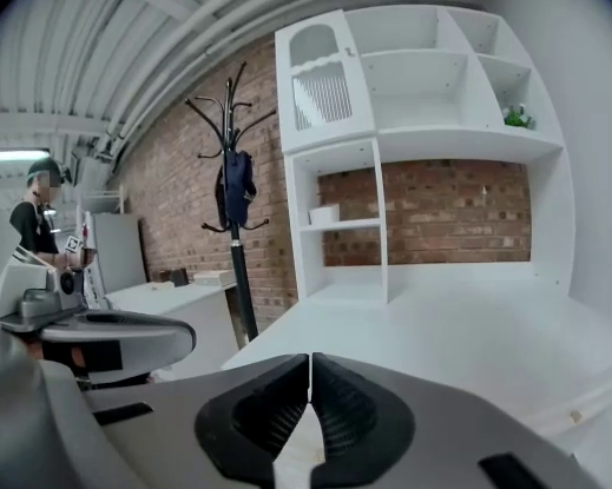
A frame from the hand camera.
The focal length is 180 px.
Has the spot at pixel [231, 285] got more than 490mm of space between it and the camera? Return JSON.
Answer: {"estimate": true}
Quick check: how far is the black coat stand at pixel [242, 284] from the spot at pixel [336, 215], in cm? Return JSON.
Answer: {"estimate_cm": 47.1}
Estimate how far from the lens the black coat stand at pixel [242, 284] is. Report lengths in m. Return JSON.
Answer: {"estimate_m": 0.702}
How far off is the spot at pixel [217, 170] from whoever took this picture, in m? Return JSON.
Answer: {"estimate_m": 1.132}
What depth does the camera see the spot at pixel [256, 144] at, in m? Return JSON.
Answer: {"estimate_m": 0.997}
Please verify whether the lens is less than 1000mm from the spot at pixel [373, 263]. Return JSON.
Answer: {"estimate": true}
